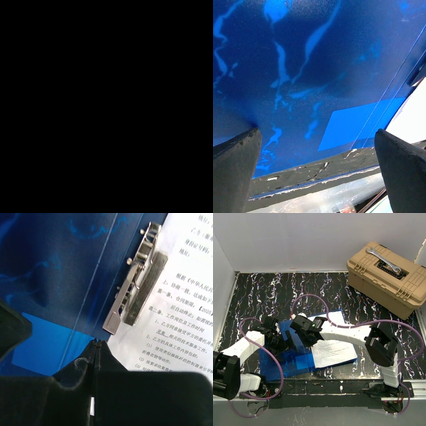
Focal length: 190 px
[INFO] the glossy blue plastic folder near (246, 66) side relative to gripper (left/right): left
